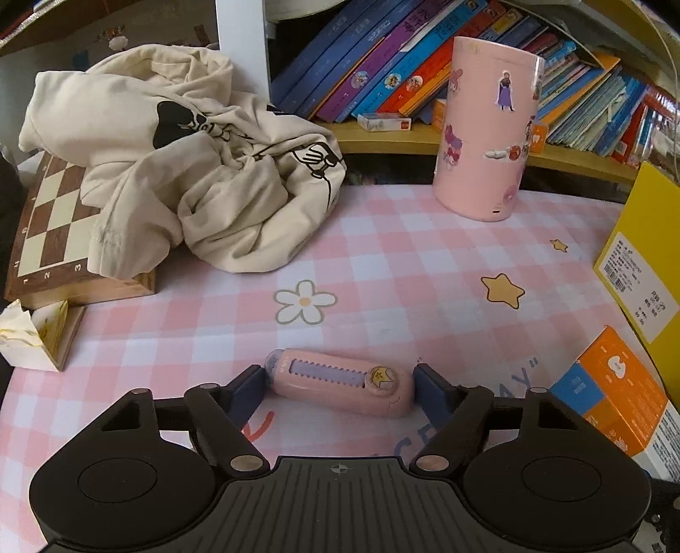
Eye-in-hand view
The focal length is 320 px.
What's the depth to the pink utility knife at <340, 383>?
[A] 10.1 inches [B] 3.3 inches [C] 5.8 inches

C

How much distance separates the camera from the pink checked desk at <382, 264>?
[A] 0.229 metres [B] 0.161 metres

A

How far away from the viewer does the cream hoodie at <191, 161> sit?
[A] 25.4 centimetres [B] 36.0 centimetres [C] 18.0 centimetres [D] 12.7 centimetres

C

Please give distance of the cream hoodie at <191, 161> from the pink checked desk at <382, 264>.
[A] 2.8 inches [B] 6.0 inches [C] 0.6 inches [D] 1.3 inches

B

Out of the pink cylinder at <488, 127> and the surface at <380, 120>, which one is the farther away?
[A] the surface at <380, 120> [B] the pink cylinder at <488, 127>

A

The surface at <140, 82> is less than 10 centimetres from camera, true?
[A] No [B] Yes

A

